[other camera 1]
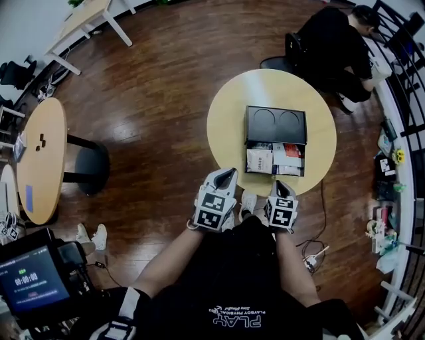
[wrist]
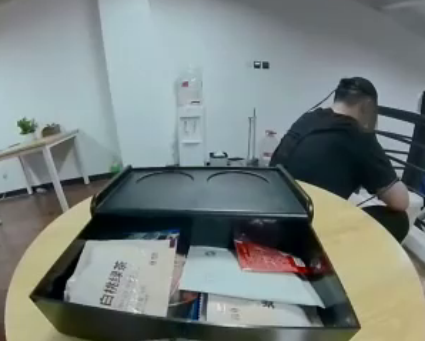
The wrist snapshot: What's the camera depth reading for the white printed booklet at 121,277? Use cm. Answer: 14.5 centimetres
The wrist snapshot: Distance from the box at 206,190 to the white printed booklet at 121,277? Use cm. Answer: 14.3 centimetres
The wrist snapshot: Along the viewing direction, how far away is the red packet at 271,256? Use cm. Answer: 20.3 centimetres
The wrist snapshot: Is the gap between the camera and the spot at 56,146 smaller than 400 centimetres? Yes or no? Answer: Yes
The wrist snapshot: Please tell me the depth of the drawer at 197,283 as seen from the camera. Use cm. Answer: 15.8 centimetres
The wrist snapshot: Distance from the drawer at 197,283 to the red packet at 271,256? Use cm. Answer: 8.5 centimetres
